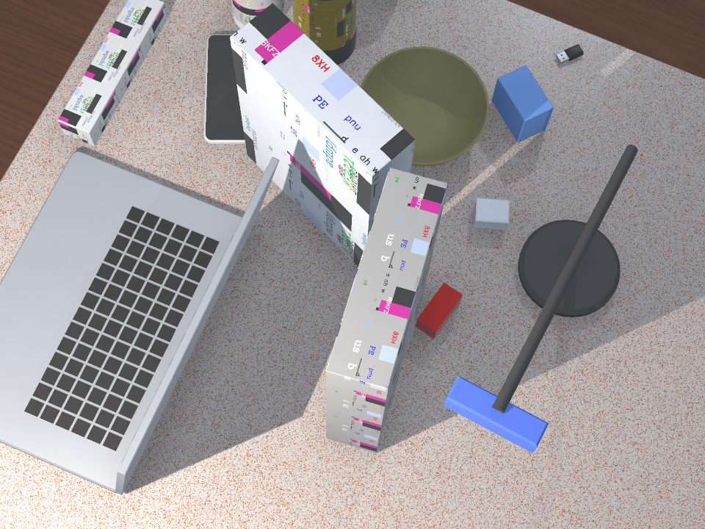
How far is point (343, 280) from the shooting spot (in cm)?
142.0

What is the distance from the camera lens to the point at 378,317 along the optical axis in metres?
1.106

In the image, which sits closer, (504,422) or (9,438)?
(504,422)

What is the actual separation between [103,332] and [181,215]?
162mm

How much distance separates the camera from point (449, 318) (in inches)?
55.35

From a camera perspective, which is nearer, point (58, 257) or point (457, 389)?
point (457, 389)

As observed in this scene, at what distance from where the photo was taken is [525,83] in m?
1.444

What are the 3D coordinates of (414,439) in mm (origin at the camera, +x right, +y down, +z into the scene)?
(68, 192, 1358)

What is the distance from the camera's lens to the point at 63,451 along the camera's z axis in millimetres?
1335

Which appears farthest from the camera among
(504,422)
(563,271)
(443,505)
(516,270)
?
(516,270)

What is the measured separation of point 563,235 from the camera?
1.424m

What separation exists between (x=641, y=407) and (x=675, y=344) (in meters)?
0.085

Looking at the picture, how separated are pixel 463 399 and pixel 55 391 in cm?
49.7

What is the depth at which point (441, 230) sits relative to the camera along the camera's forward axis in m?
1.443

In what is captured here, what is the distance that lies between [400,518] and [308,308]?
0.841ft

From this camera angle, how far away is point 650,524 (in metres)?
1.331

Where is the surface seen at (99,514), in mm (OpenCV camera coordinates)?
(-271, 268, 1325)
